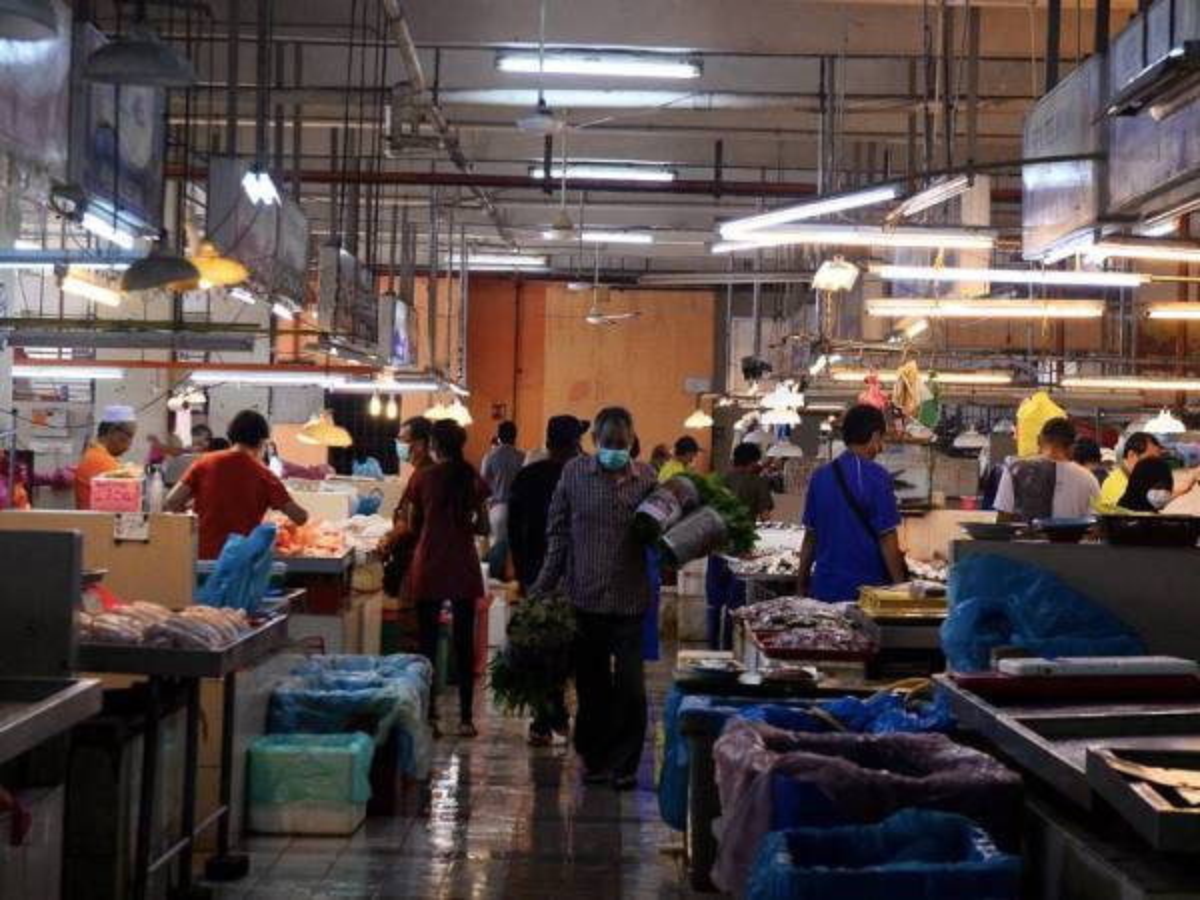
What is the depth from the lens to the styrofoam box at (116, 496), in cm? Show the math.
Opposite edges: (90, 494), (143, 494)
True size parallel to the image plane ≈ 23.8 cm
Size in pixels = 143 - 90 = 53 px
Focal length ≈ 1650 px
Depth = focal length · true size / size in pixels = 1650 · 23.8 / 53 = 740.9 cm
